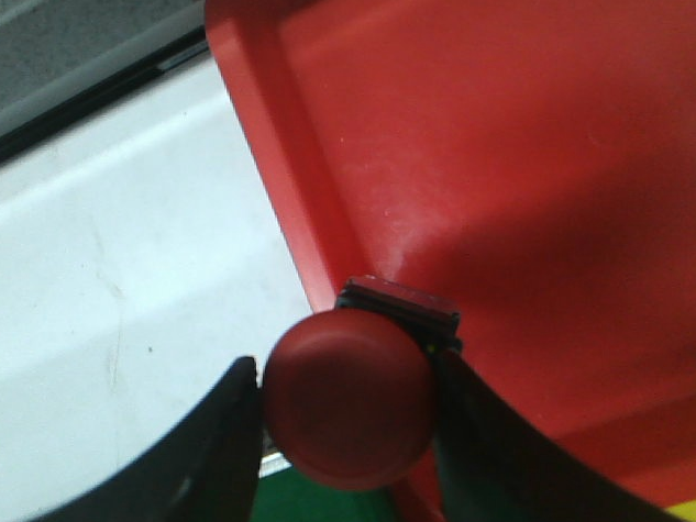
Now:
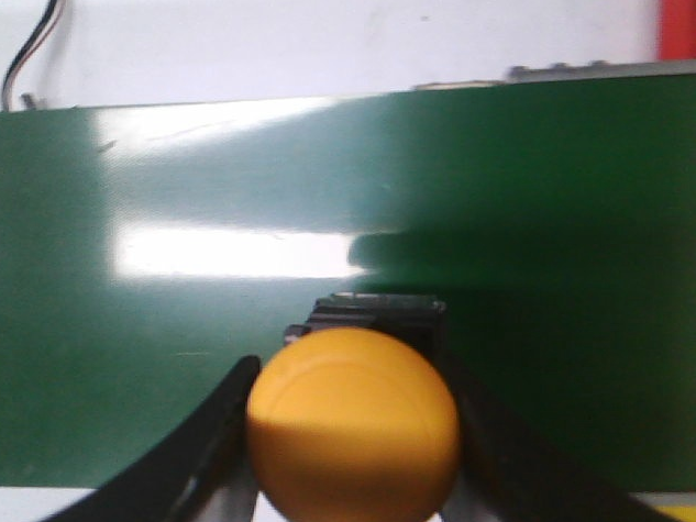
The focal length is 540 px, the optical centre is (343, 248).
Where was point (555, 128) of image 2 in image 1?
out of view
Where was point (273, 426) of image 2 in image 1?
moved
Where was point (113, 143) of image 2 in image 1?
out of view
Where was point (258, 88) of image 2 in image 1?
[42, 461]
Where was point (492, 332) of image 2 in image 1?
out of view
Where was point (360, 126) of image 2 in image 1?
out of view
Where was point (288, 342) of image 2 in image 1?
moved
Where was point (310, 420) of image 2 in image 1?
moved
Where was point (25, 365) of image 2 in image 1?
out of view
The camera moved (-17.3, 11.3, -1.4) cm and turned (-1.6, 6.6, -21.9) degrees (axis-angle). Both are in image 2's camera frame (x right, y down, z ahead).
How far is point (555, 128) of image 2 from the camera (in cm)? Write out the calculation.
In image 1: out of view, so can't triangulate
Depth ≈ 19.4 cm
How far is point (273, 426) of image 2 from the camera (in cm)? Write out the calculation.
In image 1: it moved, so can't triangulate
Depth ≈ 8.5 cm
